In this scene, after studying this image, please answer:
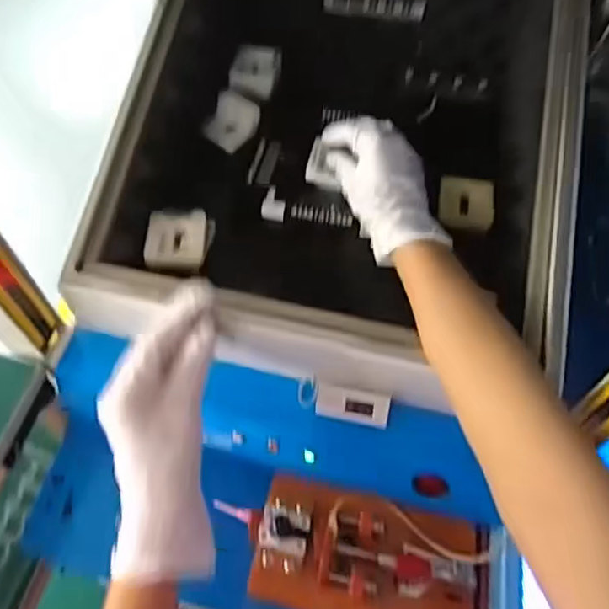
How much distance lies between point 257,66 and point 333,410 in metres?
0.380

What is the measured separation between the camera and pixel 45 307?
1.551 ft

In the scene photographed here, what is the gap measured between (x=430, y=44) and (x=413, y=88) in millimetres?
53

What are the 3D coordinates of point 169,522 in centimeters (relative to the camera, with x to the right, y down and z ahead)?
(-8.3, 12.6, 37.7)

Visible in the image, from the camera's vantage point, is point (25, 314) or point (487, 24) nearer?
point (25, 314)

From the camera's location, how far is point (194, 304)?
15.82 inches

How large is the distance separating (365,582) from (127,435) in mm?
224

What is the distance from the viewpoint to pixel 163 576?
38.1 centimetres

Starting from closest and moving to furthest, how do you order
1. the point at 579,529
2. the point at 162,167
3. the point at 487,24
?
the point at 579,529, the point at 162,167, the point at 487,24

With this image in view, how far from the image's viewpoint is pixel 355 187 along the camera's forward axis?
0.487 m

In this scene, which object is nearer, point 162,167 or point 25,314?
point 25,314

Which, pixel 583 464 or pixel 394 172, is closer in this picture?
pixel 583 464

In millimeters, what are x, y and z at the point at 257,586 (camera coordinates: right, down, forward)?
(-38, 207, 488)

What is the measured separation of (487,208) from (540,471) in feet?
0.894

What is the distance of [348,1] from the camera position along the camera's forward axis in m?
0.603

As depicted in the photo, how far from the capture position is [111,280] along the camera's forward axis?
48.1 centimetres

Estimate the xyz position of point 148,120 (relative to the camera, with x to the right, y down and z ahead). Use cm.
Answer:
(-14.0, -16.9, 49.0)

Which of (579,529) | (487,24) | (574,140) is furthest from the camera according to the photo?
(487,24)

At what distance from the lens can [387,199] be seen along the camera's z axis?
46.3 cm

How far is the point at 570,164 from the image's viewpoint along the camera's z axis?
449 mm

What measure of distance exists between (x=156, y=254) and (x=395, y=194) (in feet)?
0.692

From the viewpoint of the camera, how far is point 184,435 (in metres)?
0.378

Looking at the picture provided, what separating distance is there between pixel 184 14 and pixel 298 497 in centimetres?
44.6
